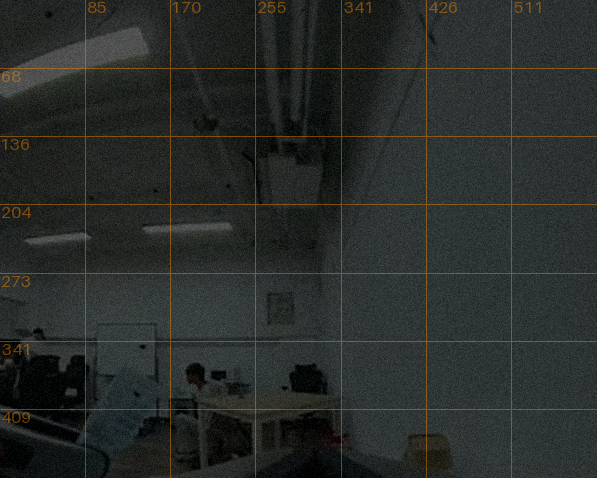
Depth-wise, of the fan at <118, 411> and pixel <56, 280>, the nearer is the fan at <118, 411>.
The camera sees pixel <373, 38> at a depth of 1.75 m.
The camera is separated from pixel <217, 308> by 4.83 m.
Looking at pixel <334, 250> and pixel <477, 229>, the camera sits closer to pixel <477, 229>.
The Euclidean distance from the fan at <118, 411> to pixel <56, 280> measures 6.50 m.
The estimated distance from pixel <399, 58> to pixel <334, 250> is 2.35 m.
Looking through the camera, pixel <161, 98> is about 2.69 m away.
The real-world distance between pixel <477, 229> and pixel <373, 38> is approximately 1.62 m.
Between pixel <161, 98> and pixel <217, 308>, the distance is 3.28 m.
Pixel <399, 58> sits 1.32 m from the camera.
